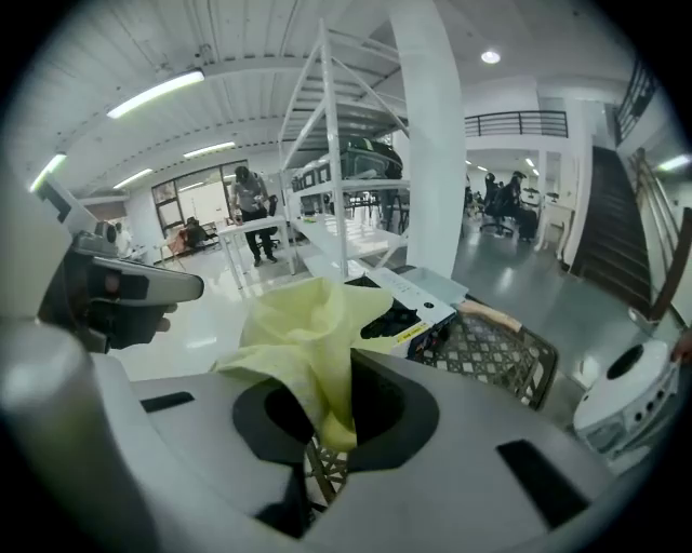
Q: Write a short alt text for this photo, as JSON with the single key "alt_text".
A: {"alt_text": "Fisheye view from a gripper holding a pale yellow cloth above a dark basket, with white shelving, people and a staircase in the room behind."}
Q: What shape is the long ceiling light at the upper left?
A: It is a long, narrow bar.
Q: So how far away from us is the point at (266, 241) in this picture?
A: ~8.4 feet
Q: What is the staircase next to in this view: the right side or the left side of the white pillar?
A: The right side
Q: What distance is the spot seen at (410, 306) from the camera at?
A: ~1.1 feet
